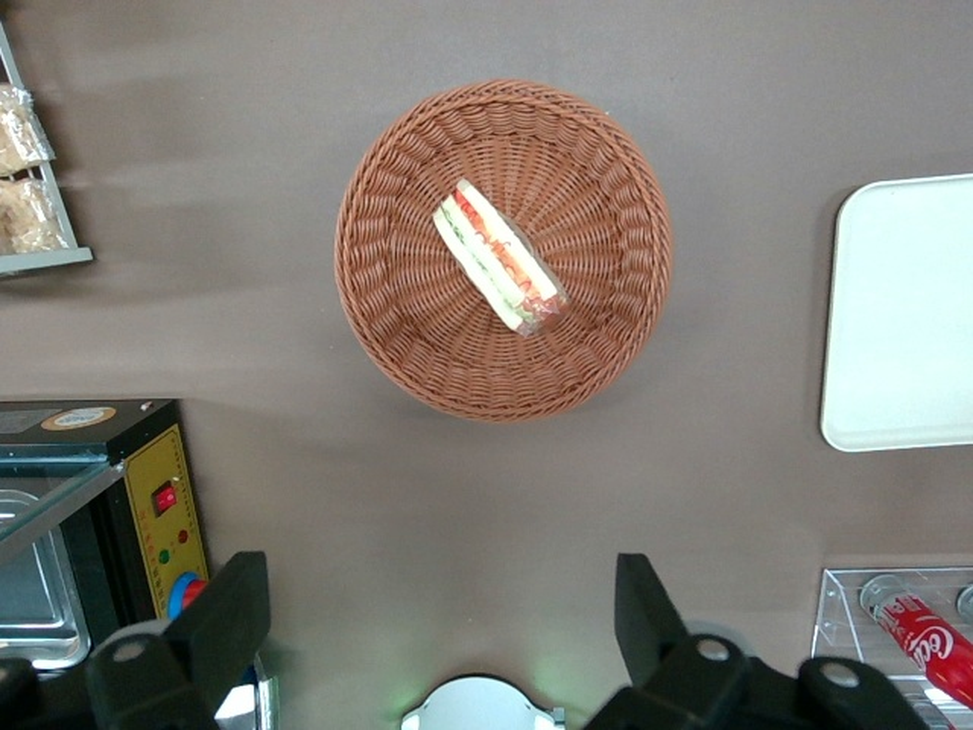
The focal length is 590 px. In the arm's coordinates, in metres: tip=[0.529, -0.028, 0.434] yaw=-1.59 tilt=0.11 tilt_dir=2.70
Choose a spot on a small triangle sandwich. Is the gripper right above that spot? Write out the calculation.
Small triangle sandwich: at (497, 259)
Spot straight below the gripper: (495, 312)
Offset right in the picture ≈ 0.005 m
Offset up in the picture ≈ 0.057 m
Picture right, in the arm's axes = (cos(yaw), sin(yaw)) = (cos(-1.59), sin(-1.59)) = (-0.019, -1.000)
Picture up, in the arm's axes = (-sin(yaw), cos(yaw)) = (1.000, -0.019)
Move = offset right * picture right + offset up * picture up = 0.005 * (-0.019, -1.000) + 0.057 * (1.000, -0.019) = (0.057, -0.006) m
Target = tip + move = (0.529, -0.028) + (0.057, -0.006) = (0.586, -0.034) m
Distance to move = sqrt(0.057^2 + (-0.006)^2) = 0.057 m
Lined up (within 0.02 m)? 0.057 >= 0.02, so no
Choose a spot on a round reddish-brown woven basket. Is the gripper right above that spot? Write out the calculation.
Round reddish-brown woven basket: at (399, 326)
Spot straight below the gripper: (495, 312)
Offset right in the picture ≈ -0.093 m
Offset up in the picture ≈ -0.013 m
Picture right, in the arm's axes = (cos(yaw), sin(yaw)) = (cos(-1.59), sin(-1.59)) = (-0.019, -1.000)
Picture up, in the arm's axes = (-sin(yaw), cos(yaw)) = (1.000, -0.019)
Move = offset right * picture right + offset up * picture up = -0.093 * (-0.019, -1.000) + (-0.013) * (1.000, -0.019) = (-0.011, 0.093) m
Target = tip + move = (0.529, -0.028) + (-0.011, 0.093) = (0.518, 0.065) m
Distance to move = sqrt((-0.011)^2 + 0.093^2) = 0.094 m
Lined up (within 0.02 m)? 0.094 >= 0.02, so no
